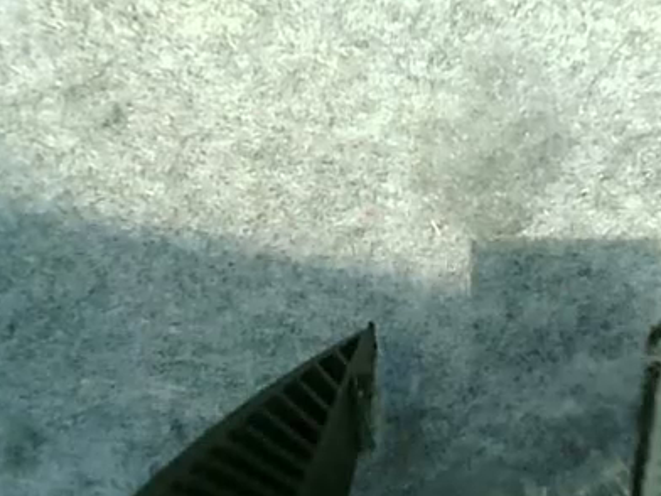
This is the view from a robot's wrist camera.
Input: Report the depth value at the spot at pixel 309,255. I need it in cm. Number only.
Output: 14.4
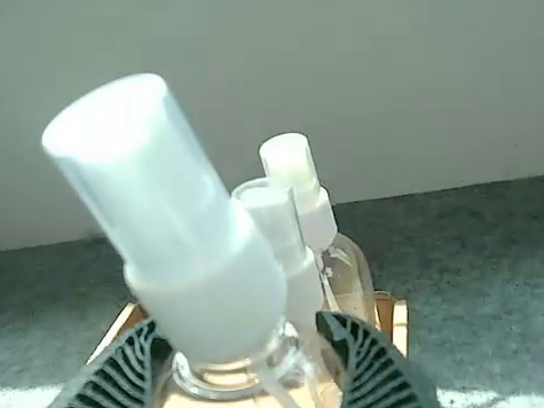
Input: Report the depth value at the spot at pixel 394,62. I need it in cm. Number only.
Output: 34.4
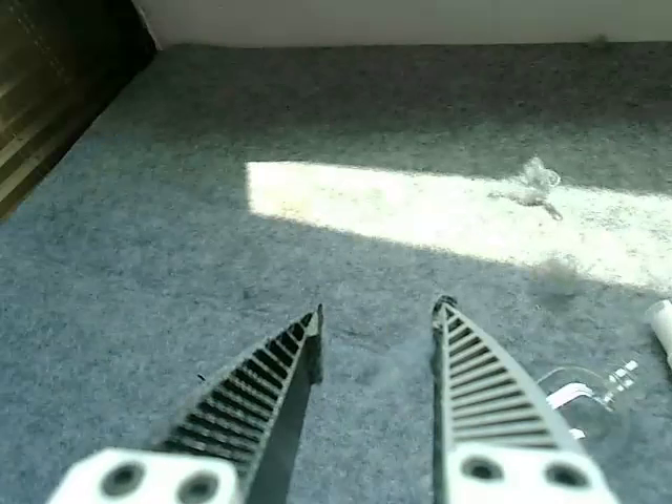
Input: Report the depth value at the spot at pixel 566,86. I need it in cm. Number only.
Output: 35.4
